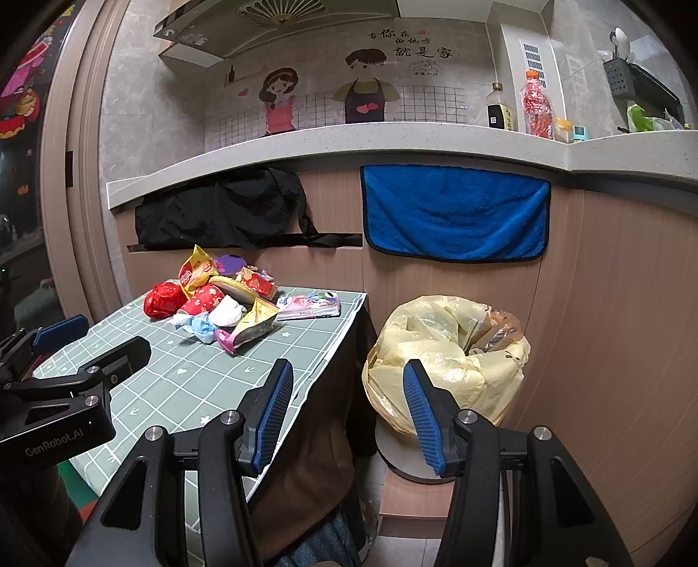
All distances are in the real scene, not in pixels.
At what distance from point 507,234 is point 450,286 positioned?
5.97 inches

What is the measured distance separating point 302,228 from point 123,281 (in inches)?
33.12

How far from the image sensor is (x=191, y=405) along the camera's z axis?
26.7 cm

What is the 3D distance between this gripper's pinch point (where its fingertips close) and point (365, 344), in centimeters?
43.0

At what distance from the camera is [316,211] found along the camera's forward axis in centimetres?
51.4

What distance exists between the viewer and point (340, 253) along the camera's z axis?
53.5 cm

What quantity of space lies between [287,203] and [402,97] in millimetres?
740

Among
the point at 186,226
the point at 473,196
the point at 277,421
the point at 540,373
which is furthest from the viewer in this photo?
the point at 186,226

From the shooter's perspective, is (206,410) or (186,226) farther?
(186,226)

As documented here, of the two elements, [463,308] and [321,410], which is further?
[463,308]

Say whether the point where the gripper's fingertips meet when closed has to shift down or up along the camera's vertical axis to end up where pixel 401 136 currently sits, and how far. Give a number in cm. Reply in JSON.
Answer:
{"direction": "up", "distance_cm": 30.7}

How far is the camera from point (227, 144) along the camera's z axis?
1074 mm

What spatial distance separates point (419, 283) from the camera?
514 millimetres

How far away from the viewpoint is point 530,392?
494 mm

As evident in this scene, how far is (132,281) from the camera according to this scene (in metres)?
0.795

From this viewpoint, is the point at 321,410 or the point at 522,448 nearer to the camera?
the point at 522,448

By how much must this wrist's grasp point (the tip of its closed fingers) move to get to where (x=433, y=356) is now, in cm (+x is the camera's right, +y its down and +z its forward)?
(10.8, 4.3, 19.6)

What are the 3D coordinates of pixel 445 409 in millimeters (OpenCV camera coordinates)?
(34, 40, 83)

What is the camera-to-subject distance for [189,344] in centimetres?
38.9

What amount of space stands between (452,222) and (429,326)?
7.46 inches

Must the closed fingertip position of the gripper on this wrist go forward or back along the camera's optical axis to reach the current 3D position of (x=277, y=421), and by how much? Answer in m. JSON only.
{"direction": "back", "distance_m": 0.041}

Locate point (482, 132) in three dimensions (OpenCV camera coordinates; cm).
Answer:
(22.8, -27.5, 35.3)

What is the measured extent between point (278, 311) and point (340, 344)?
0.114 metres

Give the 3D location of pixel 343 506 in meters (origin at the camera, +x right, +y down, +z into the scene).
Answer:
(-0.005, 0.290, 0.283)

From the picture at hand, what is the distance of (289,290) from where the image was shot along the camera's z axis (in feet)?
1.874

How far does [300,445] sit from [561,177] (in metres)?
0.604

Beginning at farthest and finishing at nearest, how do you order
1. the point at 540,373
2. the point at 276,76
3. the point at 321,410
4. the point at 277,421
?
the point at 276,76
the point at 540,373
the point at 321,410
the point at 277,421
